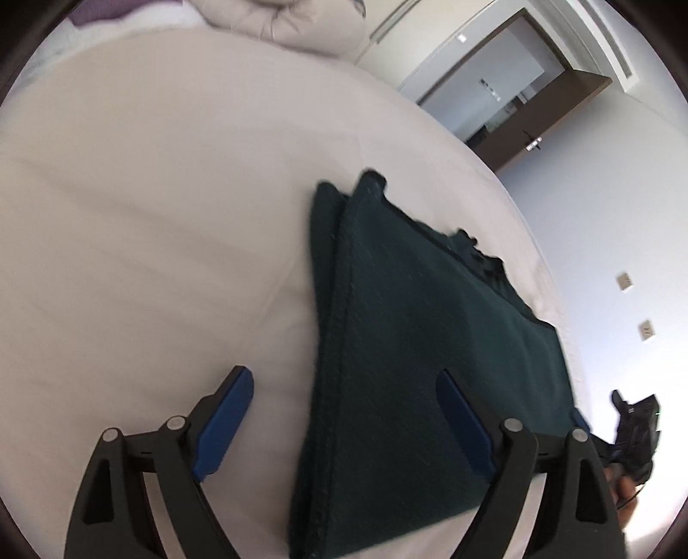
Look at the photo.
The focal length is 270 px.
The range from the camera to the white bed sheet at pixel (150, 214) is 4.7 inches.
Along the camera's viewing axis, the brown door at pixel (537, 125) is 51.6 inches out.
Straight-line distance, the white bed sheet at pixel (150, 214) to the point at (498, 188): 45.4 inches.
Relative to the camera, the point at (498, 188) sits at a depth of 35.0 inches.
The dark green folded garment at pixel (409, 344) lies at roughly 6.3 inches from the camera.
